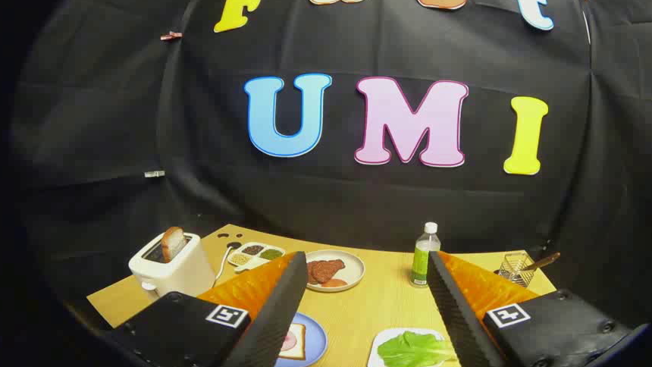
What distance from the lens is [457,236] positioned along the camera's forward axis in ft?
2.569

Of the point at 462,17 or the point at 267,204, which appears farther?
the point at 267,204

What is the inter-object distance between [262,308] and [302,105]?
31.68 inches

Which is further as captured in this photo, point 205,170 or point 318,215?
point 205,170

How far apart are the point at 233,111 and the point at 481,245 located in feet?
3.667

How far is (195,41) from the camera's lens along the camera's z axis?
35.10 inches

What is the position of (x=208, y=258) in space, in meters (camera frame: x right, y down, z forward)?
(-0.403, 0.292, 0.739)

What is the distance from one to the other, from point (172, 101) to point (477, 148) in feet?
4.404

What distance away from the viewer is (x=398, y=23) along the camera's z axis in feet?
2.131

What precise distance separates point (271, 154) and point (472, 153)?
69.9cm

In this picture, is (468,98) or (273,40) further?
(273,40)

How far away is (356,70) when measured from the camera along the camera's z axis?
0.733 metres

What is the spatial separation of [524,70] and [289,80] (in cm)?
84.4

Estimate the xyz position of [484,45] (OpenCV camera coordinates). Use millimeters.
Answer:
(517, -530, 584)

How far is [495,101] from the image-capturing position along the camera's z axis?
24.75 inches

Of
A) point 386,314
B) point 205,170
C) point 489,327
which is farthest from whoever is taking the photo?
point 205,170

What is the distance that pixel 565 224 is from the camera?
2.045 feet

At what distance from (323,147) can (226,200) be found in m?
0.541

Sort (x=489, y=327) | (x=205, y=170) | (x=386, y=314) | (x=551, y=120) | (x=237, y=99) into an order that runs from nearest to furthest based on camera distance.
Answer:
1. (x=489, y=327)
2. (x=386, y=314)
3. (x=551, y=120)
4. (x=237, y=99)
5. (x=205, y=170)

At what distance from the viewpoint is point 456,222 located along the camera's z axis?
30.34 inches

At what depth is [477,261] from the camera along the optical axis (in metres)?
0.649

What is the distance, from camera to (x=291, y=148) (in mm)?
862

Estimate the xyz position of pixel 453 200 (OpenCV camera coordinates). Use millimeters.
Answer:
(422, 75, 754)
